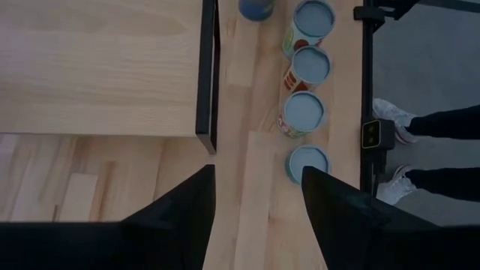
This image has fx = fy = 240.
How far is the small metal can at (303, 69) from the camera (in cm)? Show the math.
True span ≈ 6.0 cm
Endpoints: (291, 63), (325, 80)
Span in the image = sqrt((325 - 291)^2 + (80 - 63)^2) = 38 px
Depth = focal length * true span / span in the image = 240 * 6.0 / 38 = 37.9 cm
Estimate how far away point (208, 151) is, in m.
0.402
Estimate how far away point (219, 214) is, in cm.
38.6
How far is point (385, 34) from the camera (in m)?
1.462
